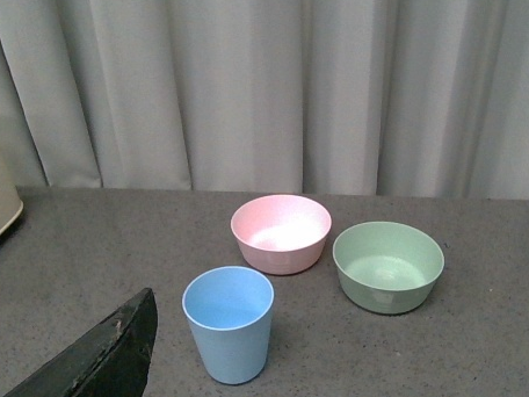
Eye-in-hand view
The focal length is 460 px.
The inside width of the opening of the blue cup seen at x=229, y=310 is 0.072m.
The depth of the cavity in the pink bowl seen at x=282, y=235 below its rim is 0.045m.
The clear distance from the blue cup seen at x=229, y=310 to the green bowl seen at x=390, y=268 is 0.088m.
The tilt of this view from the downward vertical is 60 deg.
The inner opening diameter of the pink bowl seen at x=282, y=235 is 0.113m.
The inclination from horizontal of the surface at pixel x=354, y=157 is 87 deg.
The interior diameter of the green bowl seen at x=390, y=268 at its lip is 0.111m.
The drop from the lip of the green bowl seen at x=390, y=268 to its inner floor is 0.043m.
